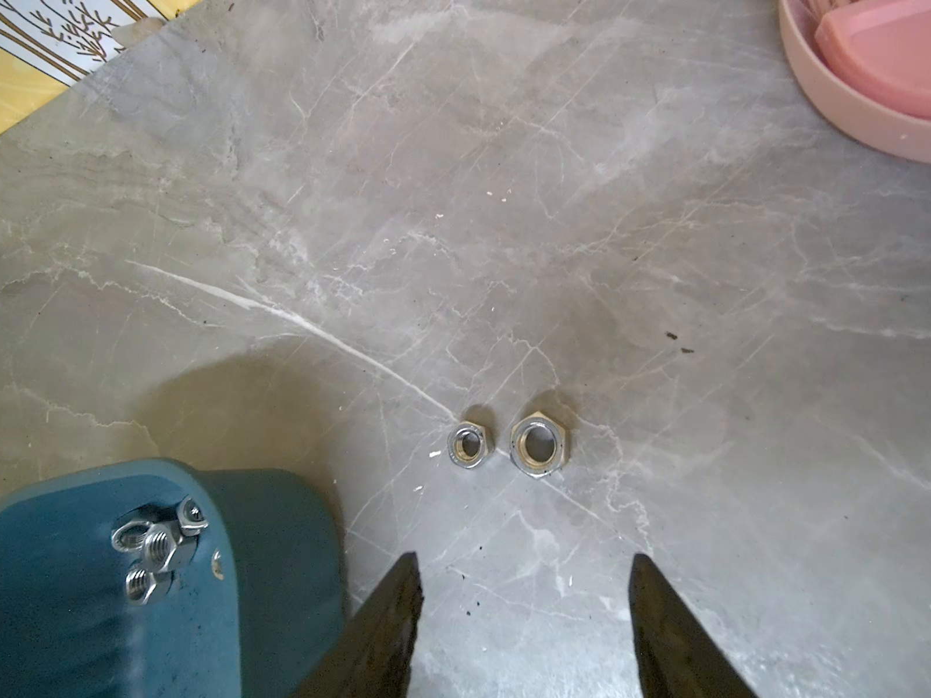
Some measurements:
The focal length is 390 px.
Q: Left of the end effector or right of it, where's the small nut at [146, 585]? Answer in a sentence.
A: Aligning the TCP with the small nut at [146, 585] requires a shift to the left.
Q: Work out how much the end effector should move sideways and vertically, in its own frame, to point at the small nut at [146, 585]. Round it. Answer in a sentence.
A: Move the gripper 8 in to the left and 5 in down.
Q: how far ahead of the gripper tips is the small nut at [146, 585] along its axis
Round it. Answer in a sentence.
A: The forward distance from the fingertips along the approach axis to the small nut at [146, 585] is 3 in.
